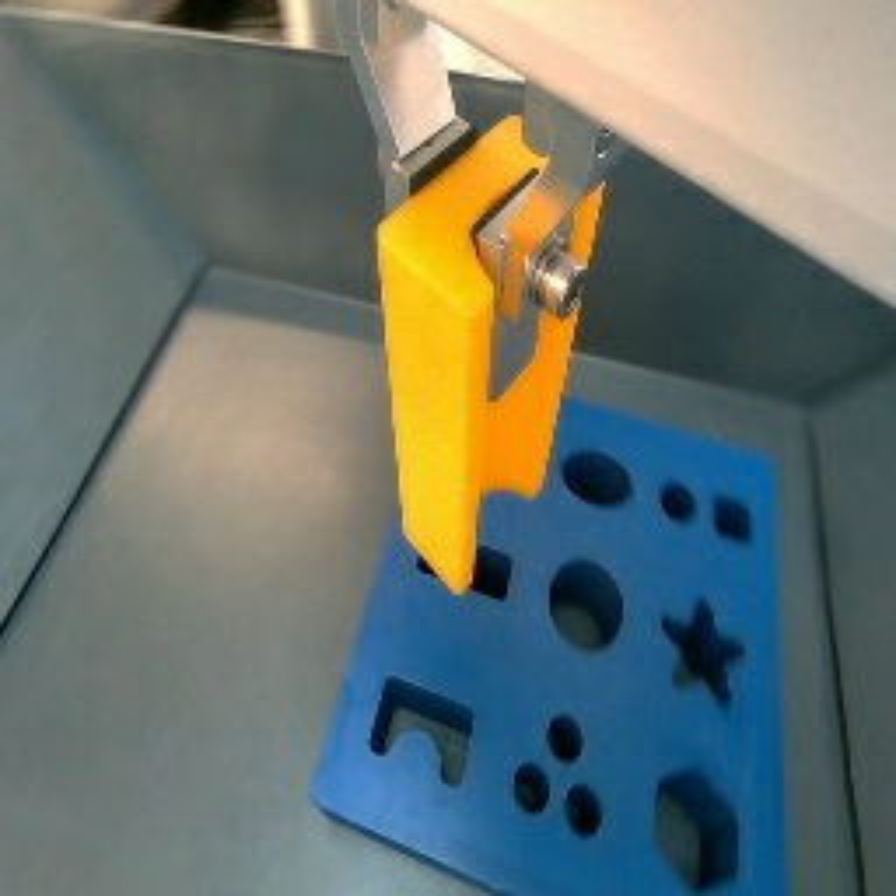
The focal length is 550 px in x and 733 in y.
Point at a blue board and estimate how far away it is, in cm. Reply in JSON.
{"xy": [600, 712], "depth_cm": 29.0}
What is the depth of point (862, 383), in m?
0.385
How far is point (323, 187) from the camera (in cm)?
42.7
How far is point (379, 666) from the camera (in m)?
0.302
